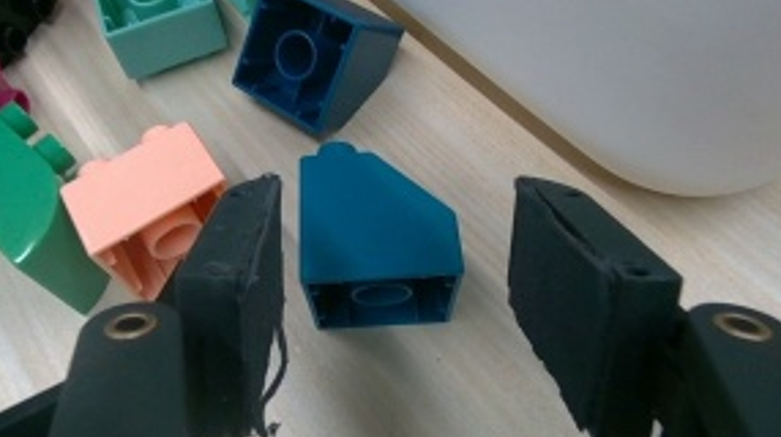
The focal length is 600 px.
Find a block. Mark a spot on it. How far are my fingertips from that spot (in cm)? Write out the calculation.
Where the fingertips would meet: pixel (392, 217), depth: about 11.2 cm
Block: pixel (380, 255), depth: about 9.6 cm
Ahead = object depth - fingertip depth = 9.6 - 11.2 = -1.6 cm
Right of the fingertips: about -0.3 cm
Down from the fingertips: about 0.5 cm
Straight-line distance = sqrt(ahead^2 + right^2 + down^2) = sqrt((-1.6)^2 + (-0.3)^2 + 0.5^2) = 1.7 cm
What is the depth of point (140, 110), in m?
0.176
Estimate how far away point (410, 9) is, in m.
0.168
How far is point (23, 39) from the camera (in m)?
0.189
